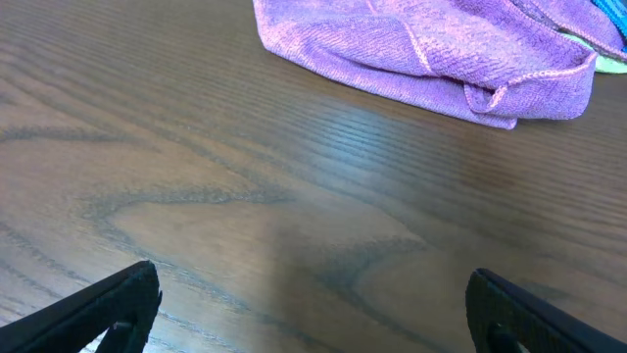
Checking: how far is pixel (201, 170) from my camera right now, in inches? ~7.5 in.
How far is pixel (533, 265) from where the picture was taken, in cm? ~17.5 cm.
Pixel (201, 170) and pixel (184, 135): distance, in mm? ~27 mm.
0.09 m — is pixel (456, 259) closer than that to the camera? No.
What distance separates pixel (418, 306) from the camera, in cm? ~16.3 cm.
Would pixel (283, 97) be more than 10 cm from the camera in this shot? Yes.
